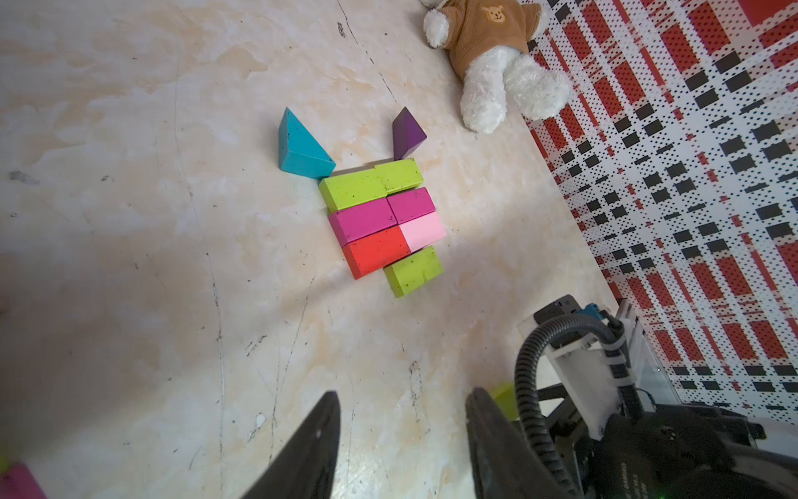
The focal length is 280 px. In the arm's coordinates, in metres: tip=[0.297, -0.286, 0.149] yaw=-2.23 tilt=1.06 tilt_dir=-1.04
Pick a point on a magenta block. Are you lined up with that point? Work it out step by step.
Magenta block: at (361, 221)
Where the gripper would land if lowered vertically: (297, 402)
Offset right in the picture ~ 0.029 m
Offset up in the picture ~ 0.139 m
Picture right, in the arm's axes = (cos(yaw), sin(yaw)) = (cos(-2.23), sin(-2.23)) = (-0.612, -0.790)
Picture up, in the arm's axes = (-sin(yaw), cos(yaw)) = (0.790, -0.612)
Move = offset right * picture right + offset up * picture up = 0.029 * (-0.612, -0.790) + 0.139 * (0.790, -0.612) = (0.092, -0.108) m
New position = tip + move = (0.297, -0.286) + (0.092, -0.108) = (0.389, -0.394) m
Distance to move = sqrt(0.092**2 + (-0.108)**2) = 0.142 m
Lined up (within 0.02 m)? 0.142 >= 0.02, so no
